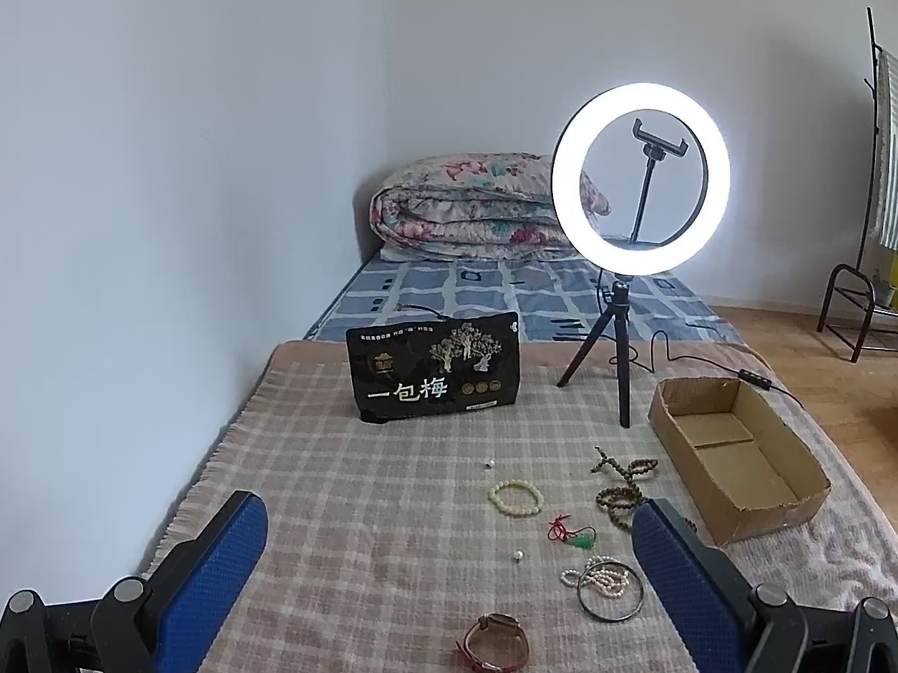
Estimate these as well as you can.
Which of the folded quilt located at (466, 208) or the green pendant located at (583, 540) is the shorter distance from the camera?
The green pendant.

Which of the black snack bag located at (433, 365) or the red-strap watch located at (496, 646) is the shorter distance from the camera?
The red-strap watch.

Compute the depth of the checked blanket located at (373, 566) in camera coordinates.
It's 41.5 cm away.

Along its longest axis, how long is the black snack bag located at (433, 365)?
It measures roughly 23.8 cm.

